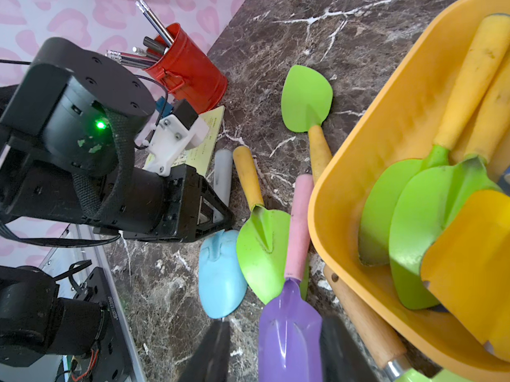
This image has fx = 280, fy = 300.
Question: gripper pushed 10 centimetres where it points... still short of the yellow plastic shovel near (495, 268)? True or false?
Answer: False

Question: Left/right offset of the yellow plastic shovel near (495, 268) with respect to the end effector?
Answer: Lining my fingers up with the yellow plastic shovel near (495, 268) takes a sideways move of 14.0 centimetres to the right.

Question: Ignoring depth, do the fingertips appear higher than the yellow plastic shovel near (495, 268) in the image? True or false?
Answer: False.

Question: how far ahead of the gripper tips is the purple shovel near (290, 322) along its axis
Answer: The approach depth from the fingertips to the purple shovel near (290, 322) is about 9.3 centimetres.

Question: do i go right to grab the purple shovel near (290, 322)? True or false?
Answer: True

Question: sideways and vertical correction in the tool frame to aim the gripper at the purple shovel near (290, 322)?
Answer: To center the purple shovel near (290, 322) on the tool axis, the gripper moves 1.6 centimetres to the right and 11.4 centimetres down.

